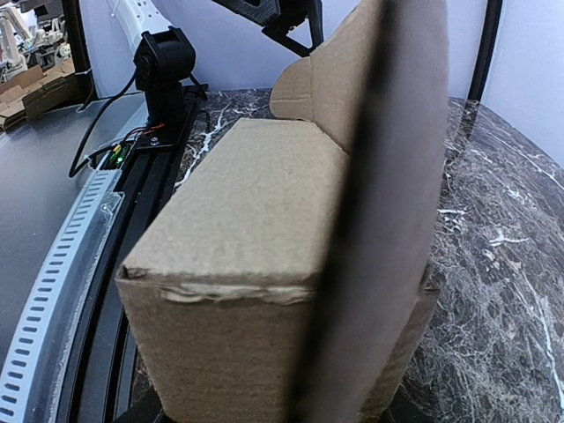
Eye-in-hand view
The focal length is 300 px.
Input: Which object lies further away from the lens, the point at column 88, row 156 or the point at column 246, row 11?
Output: the point at column 88, row 156
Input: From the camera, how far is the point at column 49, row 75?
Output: 73.6 cm
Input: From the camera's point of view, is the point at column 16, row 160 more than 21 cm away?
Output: yes
